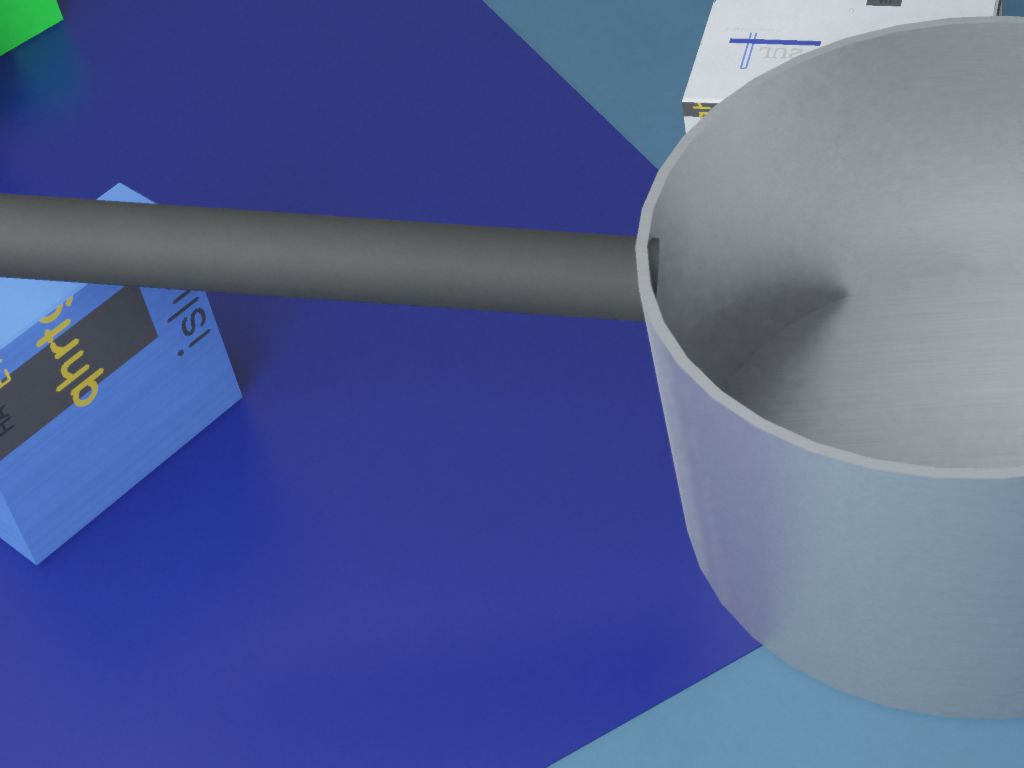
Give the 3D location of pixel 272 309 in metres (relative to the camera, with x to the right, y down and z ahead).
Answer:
(-0.077, -0.024, 0.712)

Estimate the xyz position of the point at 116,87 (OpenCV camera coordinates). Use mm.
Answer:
(-145, -109, 811)

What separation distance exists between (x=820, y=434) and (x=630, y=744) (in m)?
0.11

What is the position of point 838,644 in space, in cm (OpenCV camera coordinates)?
(8.3, 6.6, 55.8)

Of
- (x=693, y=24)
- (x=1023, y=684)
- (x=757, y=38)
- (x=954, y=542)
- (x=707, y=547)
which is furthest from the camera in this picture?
(x=693, y=24)

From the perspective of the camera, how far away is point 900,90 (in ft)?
2.04

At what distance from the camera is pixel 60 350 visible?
0.62 m

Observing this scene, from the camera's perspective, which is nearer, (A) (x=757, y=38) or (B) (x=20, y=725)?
(B) (x=20, y=725)

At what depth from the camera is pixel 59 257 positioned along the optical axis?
566mm

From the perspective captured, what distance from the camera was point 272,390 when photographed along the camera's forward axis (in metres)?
0.69

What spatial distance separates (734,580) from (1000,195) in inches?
5.97

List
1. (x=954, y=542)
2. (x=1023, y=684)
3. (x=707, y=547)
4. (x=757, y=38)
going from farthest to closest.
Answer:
(x=757, y=38) > (x=707, y=547) > (x=1023, y=684) > (x=954, y=542)

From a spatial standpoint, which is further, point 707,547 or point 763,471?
point 707,547

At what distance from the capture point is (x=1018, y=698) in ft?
1.81

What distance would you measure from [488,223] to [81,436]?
16.0 cm

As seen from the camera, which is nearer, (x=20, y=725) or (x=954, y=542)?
(x=954, y=542)

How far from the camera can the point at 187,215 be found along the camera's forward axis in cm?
56.7

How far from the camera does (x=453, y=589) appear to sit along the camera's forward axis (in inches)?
24.33

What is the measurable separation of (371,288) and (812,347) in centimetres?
15.5

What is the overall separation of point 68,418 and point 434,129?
0.19 metres

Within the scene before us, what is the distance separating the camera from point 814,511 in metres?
0.52

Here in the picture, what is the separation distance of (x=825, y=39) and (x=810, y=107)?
0.06 m

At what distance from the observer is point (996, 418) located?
62.5 centimetres
